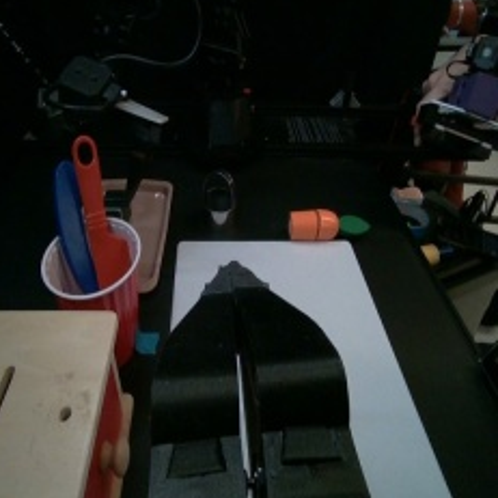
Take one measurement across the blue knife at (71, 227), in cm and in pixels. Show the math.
Real size ~ 2.2 cm
Edge pixels: (59, 230), (82, 225)
Apparent size = sqrt((82 - 59)**2 + (230 - 225)**2) = 24 px
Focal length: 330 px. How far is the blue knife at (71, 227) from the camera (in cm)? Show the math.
Distance from the camera = focal length * real size / apparent size = 330 * 2.2 / 24 = 30.3 cm
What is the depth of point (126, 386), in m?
0.342
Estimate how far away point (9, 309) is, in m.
0.407
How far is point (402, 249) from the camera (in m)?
0.485
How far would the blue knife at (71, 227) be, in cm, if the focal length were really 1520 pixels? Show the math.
Distance from the camera = focal length * real size / apparent size = 1520 * 2.2 / 24 = 139.3 cm
